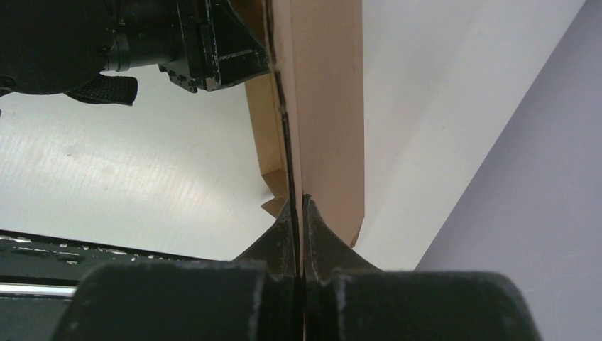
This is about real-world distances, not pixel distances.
How far does the spot at pixel (228, 72) sit from the spot at pixel (568, 106)? No need to be exact.
Answer:
Roughly 648 millimetres in a straight line.
How far does the spot at pixel (151, 57) sit from the spot at pixel (415, 41)? No need to be exact.
Answer:
Roughly 334 millimetres in a straight line.
How far does the spot at pixel (465, 60) sit from the spot at pixel (452, 232)? No need to be exact.
Answer:
Roughly 362 millimetres in a straight line.
